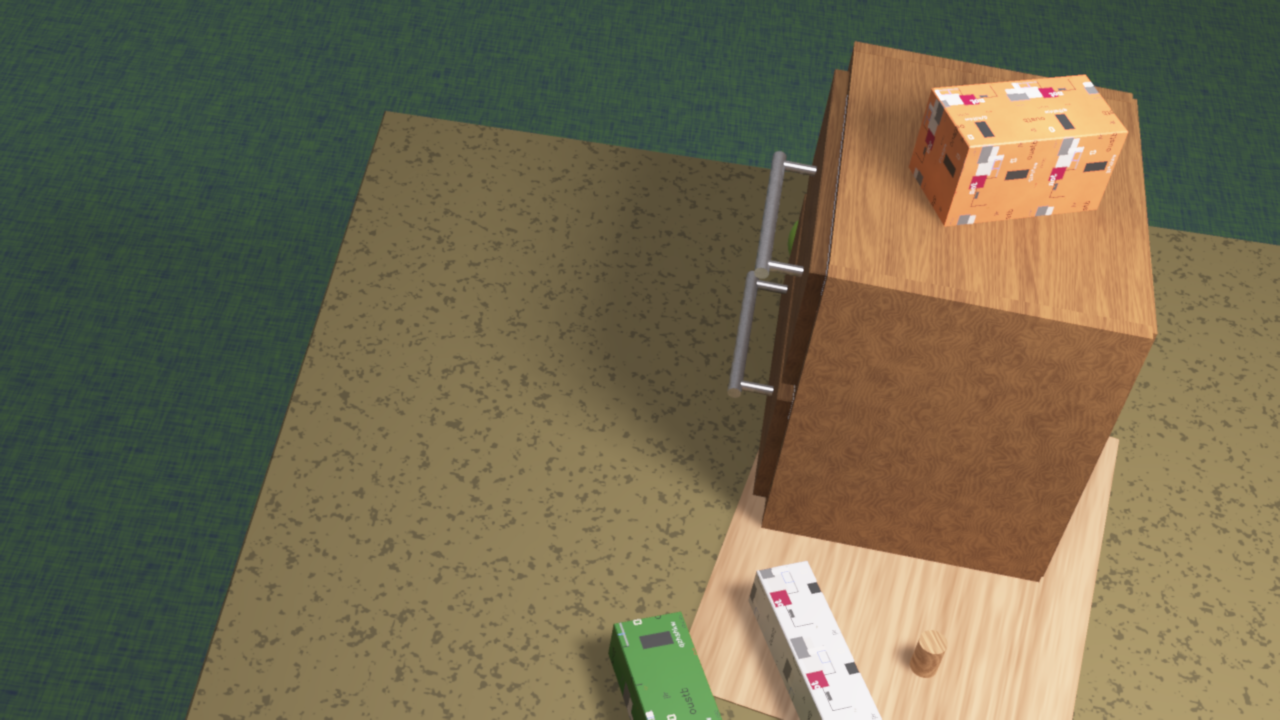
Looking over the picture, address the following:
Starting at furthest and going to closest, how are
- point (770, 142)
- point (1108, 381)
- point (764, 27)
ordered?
point (764, 27), point (770, 142), point (1108, 381)

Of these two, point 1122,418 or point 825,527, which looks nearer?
point 825,527

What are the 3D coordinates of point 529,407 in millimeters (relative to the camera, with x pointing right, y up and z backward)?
(-92, -40, -1425)

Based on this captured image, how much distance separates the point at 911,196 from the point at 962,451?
0.19m

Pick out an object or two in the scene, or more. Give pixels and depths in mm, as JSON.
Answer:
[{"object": "cylinder", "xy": [928, 654], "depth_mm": 1257}]

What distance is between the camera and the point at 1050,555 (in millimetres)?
1330

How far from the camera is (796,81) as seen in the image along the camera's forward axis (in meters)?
3.12

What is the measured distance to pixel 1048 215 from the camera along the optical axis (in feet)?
4.07

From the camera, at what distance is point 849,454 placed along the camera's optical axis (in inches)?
50.61

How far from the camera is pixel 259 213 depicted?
8.878ft

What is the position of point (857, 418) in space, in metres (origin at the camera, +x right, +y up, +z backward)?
(0.160, -0.043, -1.257)

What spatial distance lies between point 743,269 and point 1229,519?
0.48m

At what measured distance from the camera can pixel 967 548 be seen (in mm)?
1340

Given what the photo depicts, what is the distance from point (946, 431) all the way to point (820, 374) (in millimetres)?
106

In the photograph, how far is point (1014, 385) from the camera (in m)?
1.21

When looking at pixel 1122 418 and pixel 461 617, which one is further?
pixel 1122 418

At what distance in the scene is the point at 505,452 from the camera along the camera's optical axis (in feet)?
4.55

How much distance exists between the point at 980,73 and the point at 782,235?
313 mm
